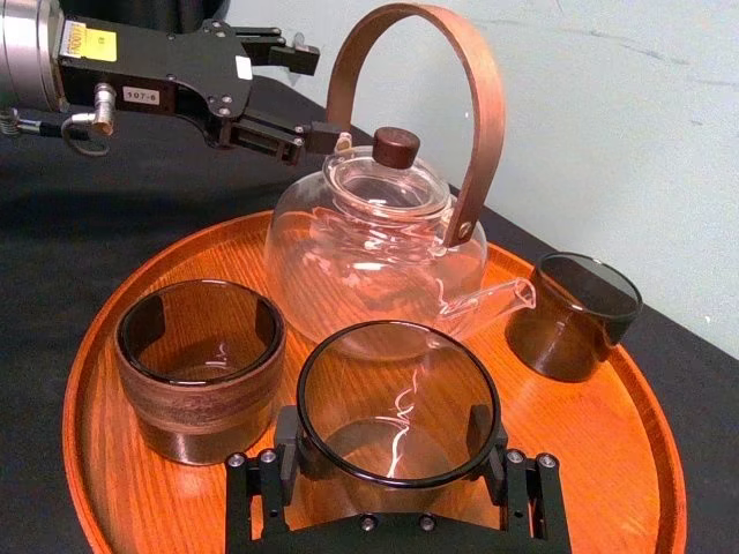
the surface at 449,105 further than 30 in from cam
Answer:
Nope.
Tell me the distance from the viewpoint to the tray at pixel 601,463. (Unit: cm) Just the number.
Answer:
24.8
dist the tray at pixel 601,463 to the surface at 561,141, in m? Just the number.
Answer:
0.302
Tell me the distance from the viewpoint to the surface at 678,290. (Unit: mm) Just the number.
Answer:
385
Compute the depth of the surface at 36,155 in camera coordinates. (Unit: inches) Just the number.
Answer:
16.6
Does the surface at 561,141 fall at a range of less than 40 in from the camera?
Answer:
Yep.
